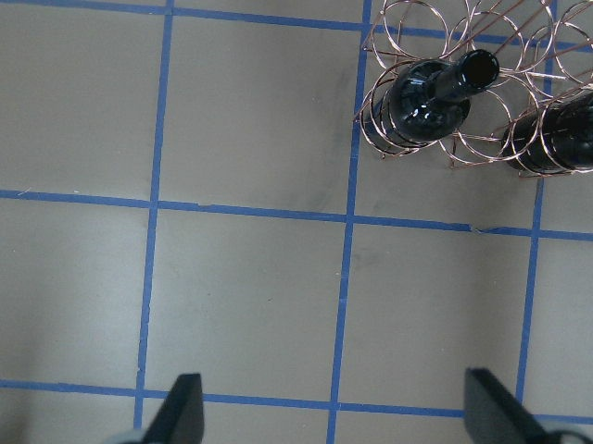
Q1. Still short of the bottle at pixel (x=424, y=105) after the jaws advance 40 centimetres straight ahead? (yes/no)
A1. no

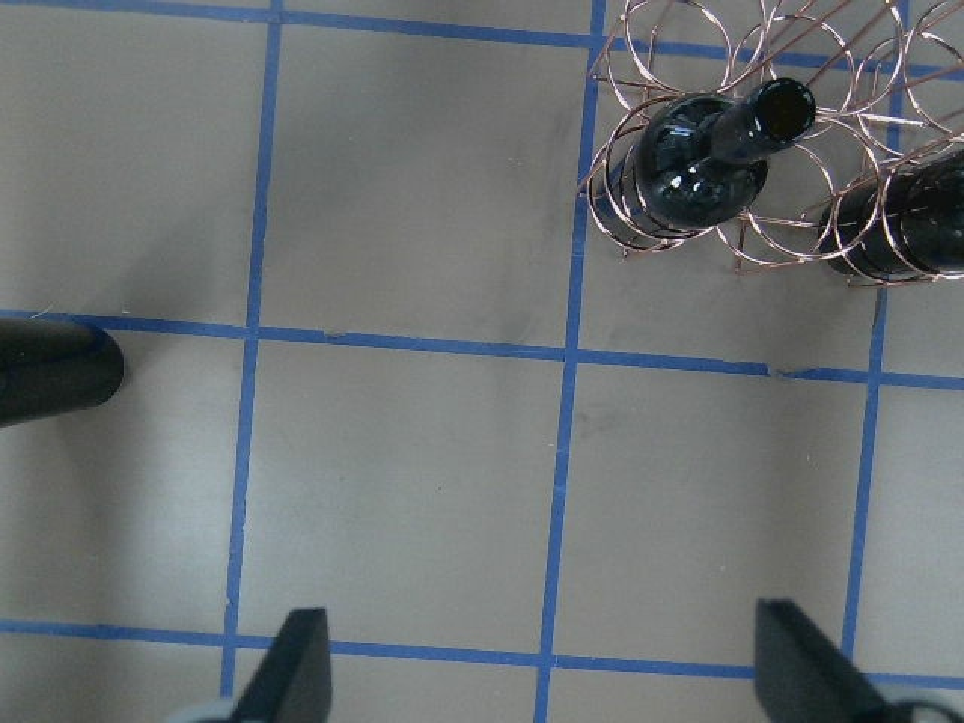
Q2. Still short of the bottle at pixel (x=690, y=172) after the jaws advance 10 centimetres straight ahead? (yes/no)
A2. yes

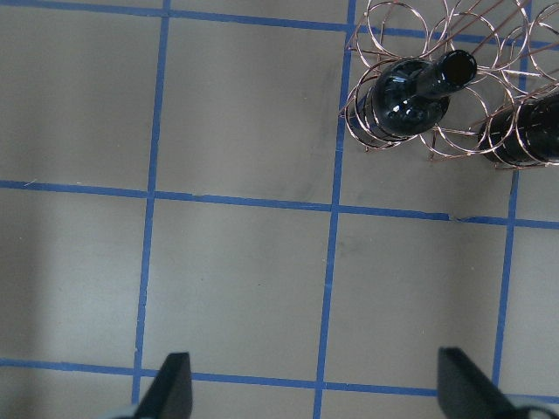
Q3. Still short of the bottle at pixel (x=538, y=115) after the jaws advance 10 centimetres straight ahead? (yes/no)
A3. yes

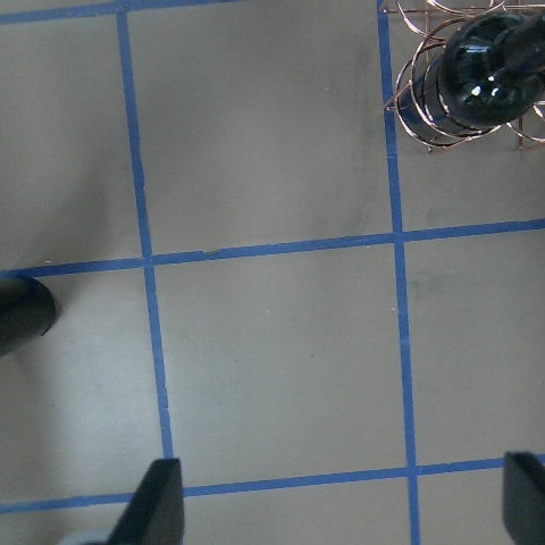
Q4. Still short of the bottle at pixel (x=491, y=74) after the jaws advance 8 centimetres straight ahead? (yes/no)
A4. yes

